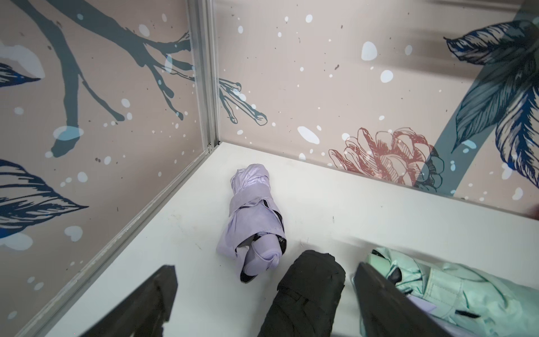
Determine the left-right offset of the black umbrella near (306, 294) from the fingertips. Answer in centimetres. Approximately 4.4 cm right.
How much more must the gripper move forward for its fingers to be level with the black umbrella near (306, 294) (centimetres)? 6.4 cm from the fingertips.
